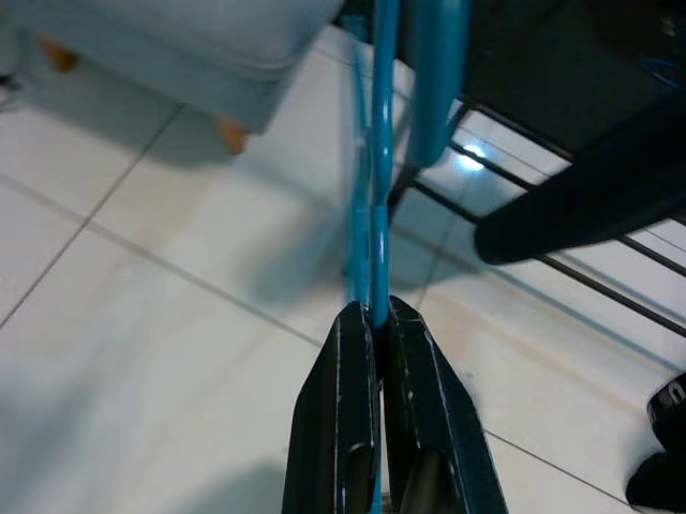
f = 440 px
> Depth estimate for pixel (x=50, y=304), please. I need it in mm. Digits only.
622
> Is pixel (x=419, y=351) less than 130 millimetres from the camera?
Yes
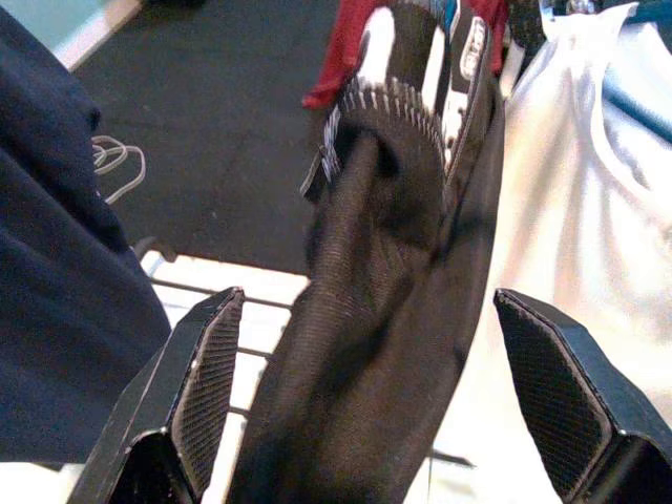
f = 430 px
> Depth estimate for pixel (x=142, y=468), please. I need it in mm. Digits only.
66
> Is pixel (x=555, y=376) less than 50 millimetres from the camera?
No
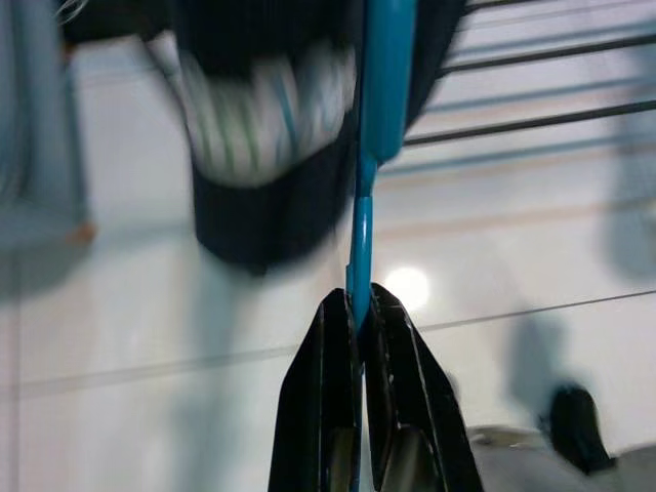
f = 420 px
> Depth estimate for pixel (x=585, y=386), please. I need it in mm. Digits only.
619
> Is pixel (x=545, y=293) less than 800 millimetres from the camera?
Yes
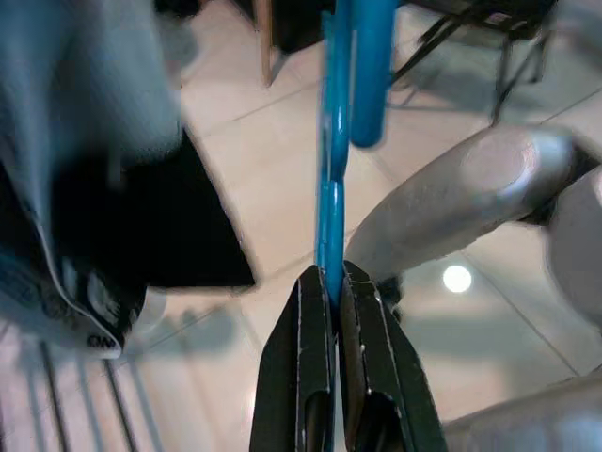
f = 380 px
> Depth estimate for pixel (x=565, y=361), please. I need it in mm. Digits only.
779
> Is pixel (x=409, y=419) less than 30 millimetres from the camera?
No
